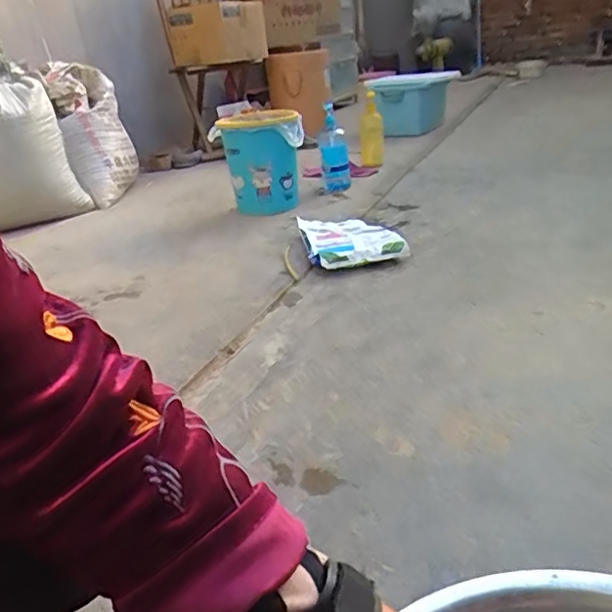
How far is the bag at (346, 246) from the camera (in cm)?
142.6
